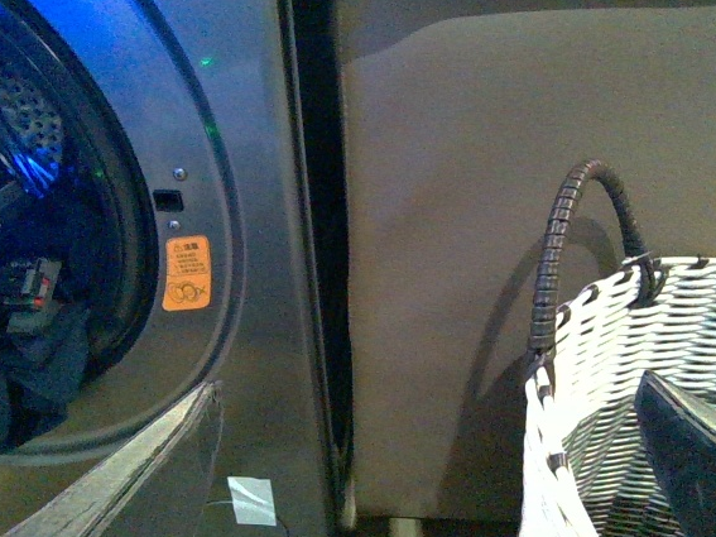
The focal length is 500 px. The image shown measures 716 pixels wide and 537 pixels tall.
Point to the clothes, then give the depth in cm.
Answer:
(28, 370), 38.6 cm

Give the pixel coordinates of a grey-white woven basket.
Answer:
(681,380)

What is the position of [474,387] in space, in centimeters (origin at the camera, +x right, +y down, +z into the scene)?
(8.9, 9.1, 38.0)

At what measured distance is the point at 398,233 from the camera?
0.331m

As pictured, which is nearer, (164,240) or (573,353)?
(573,353)

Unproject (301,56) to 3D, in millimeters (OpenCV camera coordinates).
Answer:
(-32, -120, 286)

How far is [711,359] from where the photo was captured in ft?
1.039

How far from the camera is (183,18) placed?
0.258 m

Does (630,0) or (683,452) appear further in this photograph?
(630,0)

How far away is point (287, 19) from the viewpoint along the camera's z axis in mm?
266

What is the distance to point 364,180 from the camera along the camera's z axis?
32.0 centimetres

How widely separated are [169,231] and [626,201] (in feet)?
0.890

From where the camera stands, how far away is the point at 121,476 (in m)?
0.074

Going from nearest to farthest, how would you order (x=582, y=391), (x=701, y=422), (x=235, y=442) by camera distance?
(x=701, y=422) < (x=582, y=391) < (x=235, y=442)

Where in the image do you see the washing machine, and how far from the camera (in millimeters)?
(243, 132), 287 millimeters

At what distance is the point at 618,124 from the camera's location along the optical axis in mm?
279

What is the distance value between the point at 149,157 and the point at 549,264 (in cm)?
23.4

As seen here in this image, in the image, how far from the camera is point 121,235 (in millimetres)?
335

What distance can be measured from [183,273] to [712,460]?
32.0 cm

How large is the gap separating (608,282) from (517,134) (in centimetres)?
9.8
